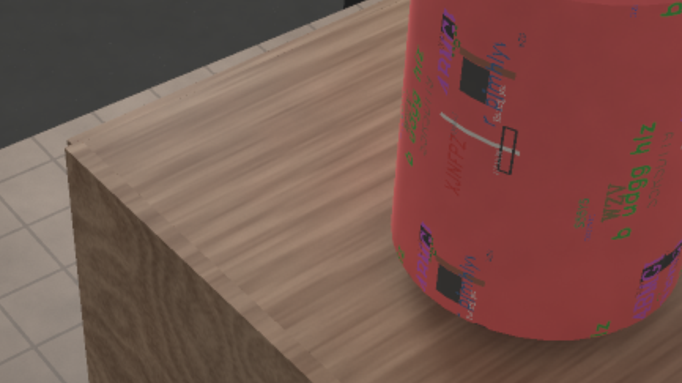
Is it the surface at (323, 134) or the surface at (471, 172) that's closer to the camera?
The surface at (471, 172).

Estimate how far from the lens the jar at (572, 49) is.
About 0.336 meters.

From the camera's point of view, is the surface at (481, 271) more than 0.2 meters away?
Yes.

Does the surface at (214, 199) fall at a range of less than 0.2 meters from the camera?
No.

